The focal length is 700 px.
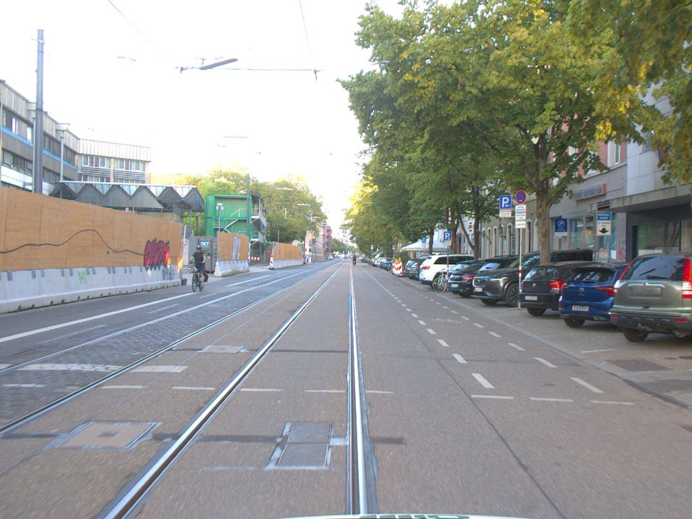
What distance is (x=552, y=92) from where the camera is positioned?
56.0 ft

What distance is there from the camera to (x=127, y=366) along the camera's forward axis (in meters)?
9.78

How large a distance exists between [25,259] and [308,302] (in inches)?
330

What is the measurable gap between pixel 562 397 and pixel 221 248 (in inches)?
1736

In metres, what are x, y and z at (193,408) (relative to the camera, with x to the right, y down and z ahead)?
(-1.53, 1.43, 7.12)

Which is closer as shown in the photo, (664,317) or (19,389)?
(19,389)

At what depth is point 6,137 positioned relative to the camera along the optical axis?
219 ft

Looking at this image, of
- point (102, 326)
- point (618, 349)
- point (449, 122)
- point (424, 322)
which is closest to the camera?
point (618, 349)

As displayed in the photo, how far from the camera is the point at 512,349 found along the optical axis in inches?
490

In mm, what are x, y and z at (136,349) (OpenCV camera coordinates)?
(-3394, 1386, 11511)

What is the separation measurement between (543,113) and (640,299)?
9385 mm

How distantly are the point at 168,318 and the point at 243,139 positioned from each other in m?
24.8

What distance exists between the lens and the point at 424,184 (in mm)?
34702

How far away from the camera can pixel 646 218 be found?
25.0 m

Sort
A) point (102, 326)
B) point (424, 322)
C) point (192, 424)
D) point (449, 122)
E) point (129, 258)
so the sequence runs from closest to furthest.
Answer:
point (192, 424) < point (102, 326) < point (424, 322) < point (449, 122) < point (129, 258)

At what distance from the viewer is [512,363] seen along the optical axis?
10953 mm

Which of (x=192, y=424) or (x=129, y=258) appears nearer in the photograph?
(x=192, y=424)

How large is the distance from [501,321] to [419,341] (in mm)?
5702

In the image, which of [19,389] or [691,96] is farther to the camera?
[691,96]

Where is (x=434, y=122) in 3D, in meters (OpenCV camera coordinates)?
(2.64, -3.90, 20.74)

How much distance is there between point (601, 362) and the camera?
36.8 feet

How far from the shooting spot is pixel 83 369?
9.36 meters

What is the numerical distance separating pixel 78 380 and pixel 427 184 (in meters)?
27.4
